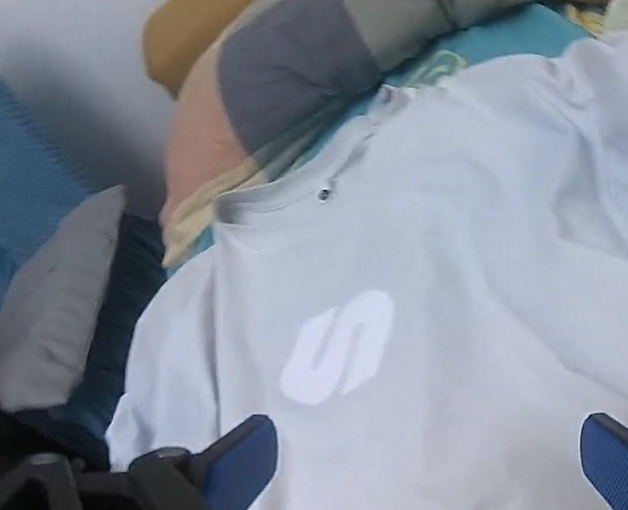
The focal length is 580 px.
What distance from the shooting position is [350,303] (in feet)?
1.248

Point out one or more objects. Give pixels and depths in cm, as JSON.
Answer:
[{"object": "shirt", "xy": [496, 285], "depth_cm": 29.8}]

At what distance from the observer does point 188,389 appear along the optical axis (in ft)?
1.567

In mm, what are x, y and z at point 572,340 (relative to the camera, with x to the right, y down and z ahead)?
(123, 41, 252)

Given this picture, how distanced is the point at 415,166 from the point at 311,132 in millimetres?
190

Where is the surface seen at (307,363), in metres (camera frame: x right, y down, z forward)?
(-0.005, 0.070, 0.373)

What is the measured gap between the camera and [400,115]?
466 millimetres

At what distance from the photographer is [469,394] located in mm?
279

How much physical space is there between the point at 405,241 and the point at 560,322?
0.450 ft

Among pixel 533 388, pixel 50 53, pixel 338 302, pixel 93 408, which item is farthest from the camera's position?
pixel 50 53

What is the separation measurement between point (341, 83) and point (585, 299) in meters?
0.368

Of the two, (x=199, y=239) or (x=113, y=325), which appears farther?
(x=113, y=325)

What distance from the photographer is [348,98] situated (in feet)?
1.851

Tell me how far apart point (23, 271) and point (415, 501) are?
1004mm

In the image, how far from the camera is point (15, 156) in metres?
0.944

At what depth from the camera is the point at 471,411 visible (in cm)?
27.3

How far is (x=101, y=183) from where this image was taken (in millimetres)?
1231

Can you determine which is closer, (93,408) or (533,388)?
(533,388)
